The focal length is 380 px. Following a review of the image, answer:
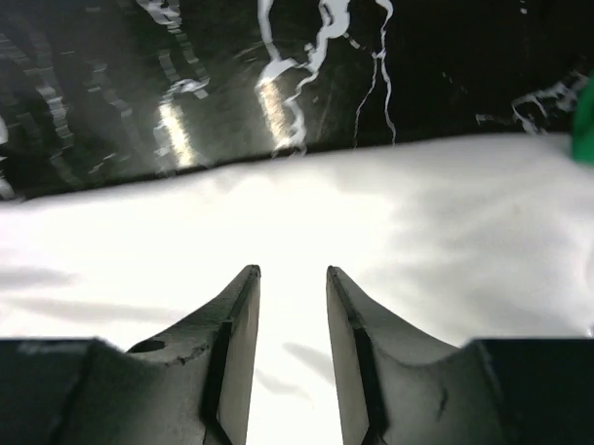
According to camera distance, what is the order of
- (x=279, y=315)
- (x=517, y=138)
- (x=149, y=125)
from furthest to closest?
(x=279, y=315)
(x=149, y=125)
(x=517, y=138)

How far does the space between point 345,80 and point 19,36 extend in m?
0.16

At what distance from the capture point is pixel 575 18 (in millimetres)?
125

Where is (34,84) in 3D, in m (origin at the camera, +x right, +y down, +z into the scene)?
(-0.138, -0.073, 0.198)

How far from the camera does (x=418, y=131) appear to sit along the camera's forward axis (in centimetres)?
15.9

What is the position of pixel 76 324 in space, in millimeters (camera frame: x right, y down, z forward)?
(-184, 85, 315)

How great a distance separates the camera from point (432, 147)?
16.1 centimetres

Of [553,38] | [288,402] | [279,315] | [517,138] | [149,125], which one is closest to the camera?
[553,38]

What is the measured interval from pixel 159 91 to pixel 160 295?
0.462 ft

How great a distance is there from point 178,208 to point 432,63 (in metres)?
0.15

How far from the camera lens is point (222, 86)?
17.1 centimetres

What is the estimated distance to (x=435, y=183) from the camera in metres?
0.17

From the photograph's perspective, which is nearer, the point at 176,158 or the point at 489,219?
the point at 489,219

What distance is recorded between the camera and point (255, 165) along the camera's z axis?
0.621 feet

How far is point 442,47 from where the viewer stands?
0.14 meters

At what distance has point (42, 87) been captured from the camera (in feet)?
0.65

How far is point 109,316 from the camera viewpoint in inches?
11.52

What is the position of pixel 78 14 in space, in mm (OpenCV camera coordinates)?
(-98, -94, 170)

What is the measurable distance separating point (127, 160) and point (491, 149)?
0.18 m

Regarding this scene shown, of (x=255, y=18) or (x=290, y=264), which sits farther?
(x=290, y=264)

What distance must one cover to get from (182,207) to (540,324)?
0.19m

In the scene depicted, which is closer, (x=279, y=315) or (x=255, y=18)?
(x=255, y=18)

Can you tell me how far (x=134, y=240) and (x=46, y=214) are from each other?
67mm
